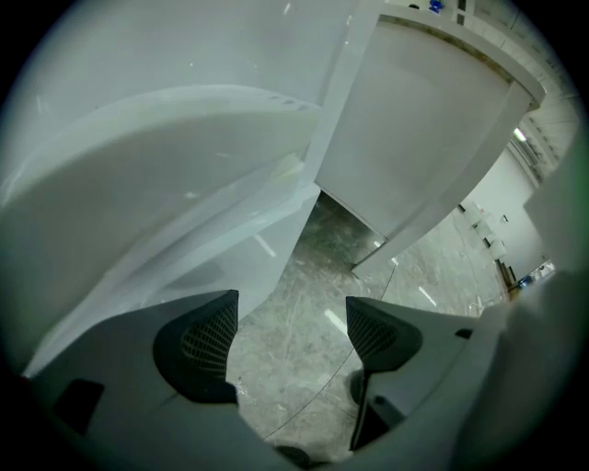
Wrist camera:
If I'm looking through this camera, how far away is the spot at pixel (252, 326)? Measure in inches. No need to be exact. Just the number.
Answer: 14
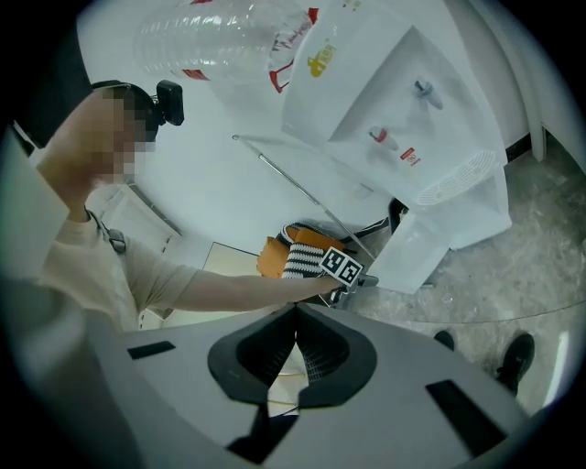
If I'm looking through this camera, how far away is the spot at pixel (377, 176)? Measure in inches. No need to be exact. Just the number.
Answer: 11
